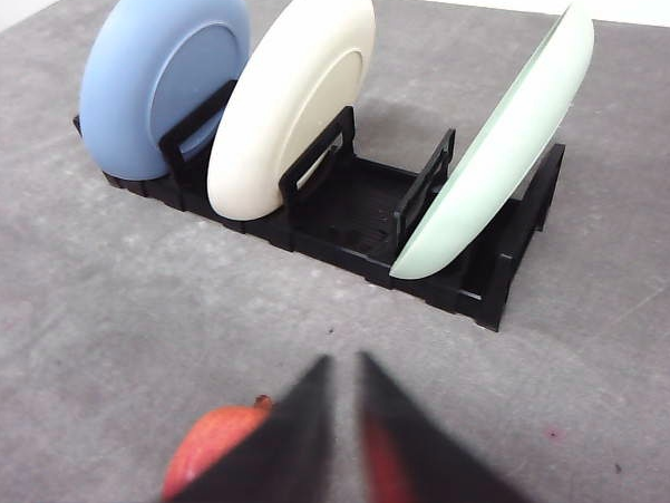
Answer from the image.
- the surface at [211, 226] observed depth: 0.46 metres
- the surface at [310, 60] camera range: 0.31 metres
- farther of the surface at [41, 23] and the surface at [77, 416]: The surface at [41, 23]
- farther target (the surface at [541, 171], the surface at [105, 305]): The surface at [105, 305]
